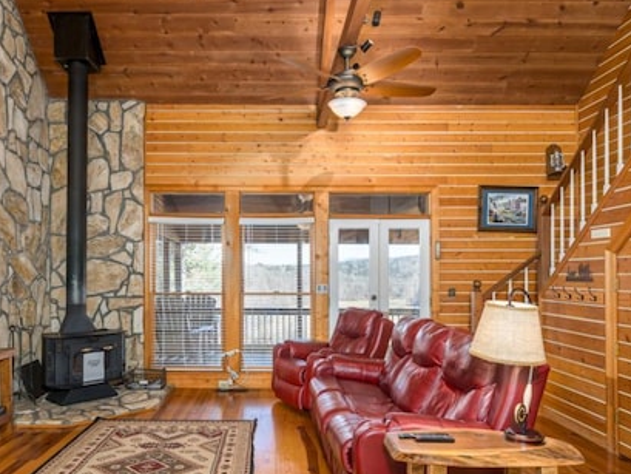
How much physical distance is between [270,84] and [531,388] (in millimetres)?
4403

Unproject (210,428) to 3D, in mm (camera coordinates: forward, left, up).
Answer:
(3978, 911, -1652)

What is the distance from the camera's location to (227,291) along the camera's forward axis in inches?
223

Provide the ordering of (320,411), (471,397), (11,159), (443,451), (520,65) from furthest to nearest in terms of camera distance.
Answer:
(520,65)
(11,159)
(320,411)
(471,397)
(443,451)

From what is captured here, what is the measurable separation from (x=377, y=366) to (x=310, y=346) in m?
1.00

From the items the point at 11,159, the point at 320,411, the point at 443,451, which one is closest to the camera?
the point at 443,451

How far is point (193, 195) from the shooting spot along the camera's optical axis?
19.0 ft

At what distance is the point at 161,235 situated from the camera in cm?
569

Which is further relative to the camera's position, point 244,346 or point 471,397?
point 244,346

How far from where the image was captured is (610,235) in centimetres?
392

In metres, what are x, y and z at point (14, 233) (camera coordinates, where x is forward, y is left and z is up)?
(4.57, 3.03, 0.03)

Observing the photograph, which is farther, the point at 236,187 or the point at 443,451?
the point at 236,187

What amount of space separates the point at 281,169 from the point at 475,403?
3.89m

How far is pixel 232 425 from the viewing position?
410 cm

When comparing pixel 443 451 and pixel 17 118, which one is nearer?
pixel 443 451

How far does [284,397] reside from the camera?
15.2 feet

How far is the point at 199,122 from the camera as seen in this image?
580cm

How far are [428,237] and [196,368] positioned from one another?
3.21 metres

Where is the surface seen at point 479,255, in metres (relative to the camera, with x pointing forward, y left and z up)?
(5.99, -1.93, -0.24)

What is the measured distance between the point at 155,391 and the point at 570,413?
4016 mm

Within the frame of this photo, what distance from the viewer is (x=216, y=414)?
448 cm

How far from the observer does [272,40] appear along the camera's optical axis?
5.21 metres

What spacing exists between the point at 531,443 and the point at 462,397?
0.60m
